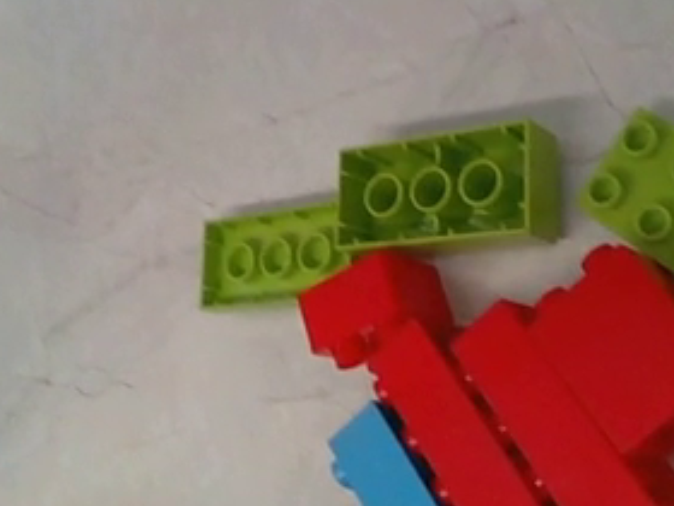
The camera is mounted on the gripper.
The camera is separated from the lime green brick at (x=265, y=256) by 31.3 centimeters.
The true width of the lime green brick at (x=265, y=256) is 3.0 centimeters.
